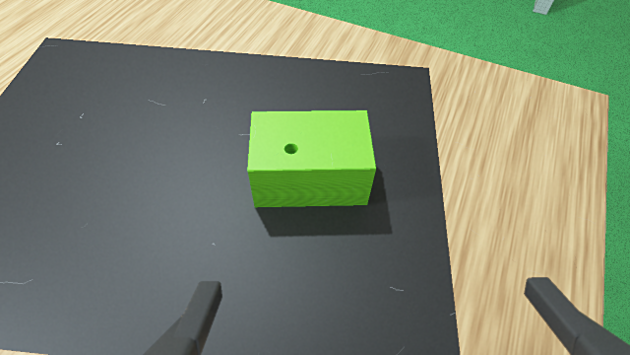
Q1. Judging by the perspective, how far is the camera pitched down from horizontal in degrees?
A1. ~54°

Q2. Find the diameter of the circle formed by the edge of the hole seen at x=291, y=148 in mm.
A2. ~9 mm

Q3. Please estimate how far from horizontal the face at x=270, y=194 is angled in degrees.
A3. ~90°

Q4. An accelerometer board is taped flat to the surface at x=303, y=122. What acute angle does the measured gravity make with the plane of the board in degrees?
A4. ~90°

